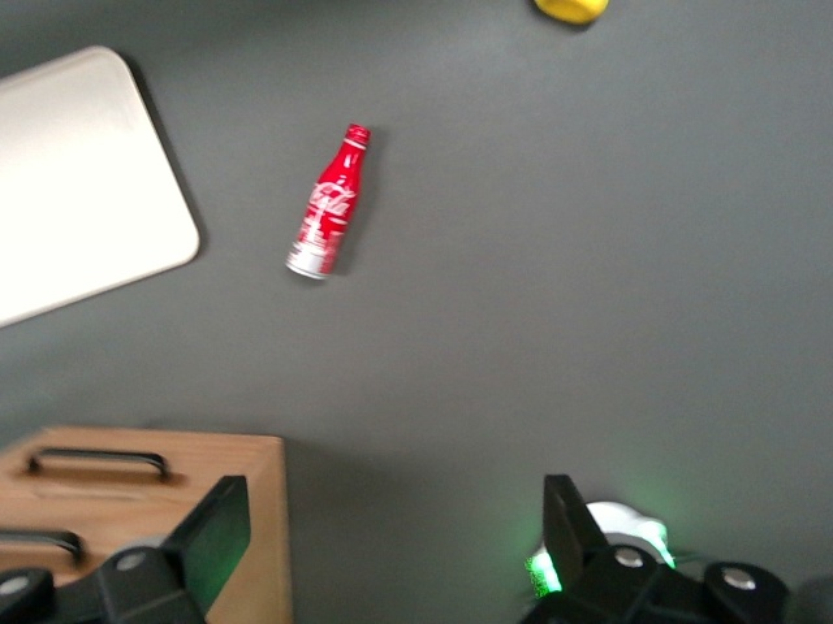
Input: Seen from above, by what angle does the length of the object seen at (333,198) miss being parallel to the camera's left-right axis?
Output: 67°.
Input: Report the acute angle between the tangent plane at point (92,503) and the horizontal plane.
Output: 89°.
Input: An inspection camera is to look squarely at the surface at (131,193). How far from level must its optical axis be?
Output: 90°.
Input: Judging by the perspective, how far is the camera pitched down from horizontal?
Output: 78°.
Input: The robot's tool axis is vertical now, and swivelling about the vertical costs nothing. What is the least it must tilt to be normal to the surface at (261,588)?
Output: 89°.
